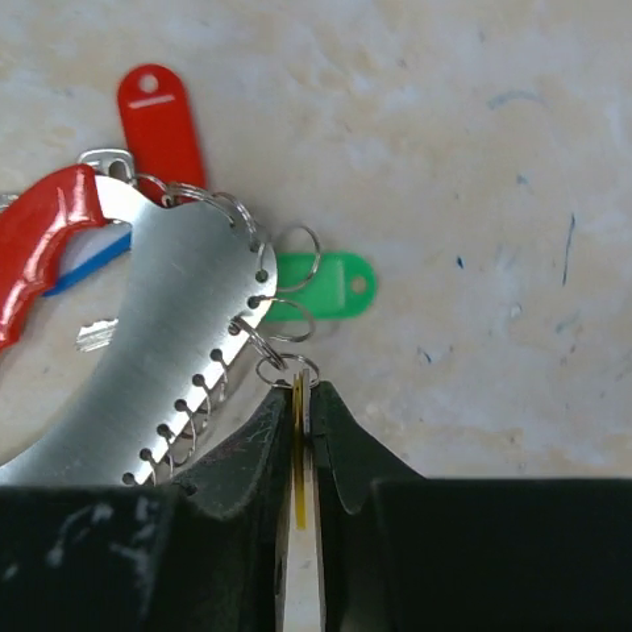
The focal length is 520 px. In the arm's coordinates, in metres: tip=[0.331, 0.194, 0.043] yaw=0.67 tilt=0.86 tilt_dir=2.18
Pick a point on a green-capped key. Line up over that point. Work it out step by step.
Green-capped key: at (340, 290)
Where the gripper would land: (301, 377)
Error right in the image ≈ 0.013 m
Error up in the image ≈ 0.029 m
Image right, in the arm's axes = (cos(yaw), sin(yaw)) = (cos(0.67), sin(0.67)) = (0.784, 0.621)
Image up, in the arm's axes = (-sin(yaw), cos(yaw)) = (-0.621, 0.784)
Move = error right · image right + error up · image up = 0.013 · (0.784, 0.621) + 0.029 · (-0.621, 0.784) = (-0.008, 0.031) m
Goal = tip + move = (0.331, 0.194) + (-0.008, 0.031) = (0.323, 0.225) m
Length of the move = √((-0.008)² + 0.031²) = 0.032 m
Lined up to begin with (within 0.02 m)? 0.032 ≥ 0.02, so no
